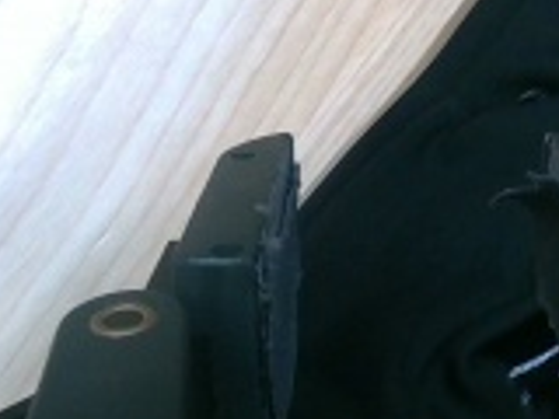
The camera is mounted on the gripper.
> Say the depth of point (424, 410). No need to be exact.
140 mm
> Point (172, 71) or point (536, 329): which one is nearer the camera?
Point (536, 329)
> Range to point (22, 71)? No need to be exact.
167 mm
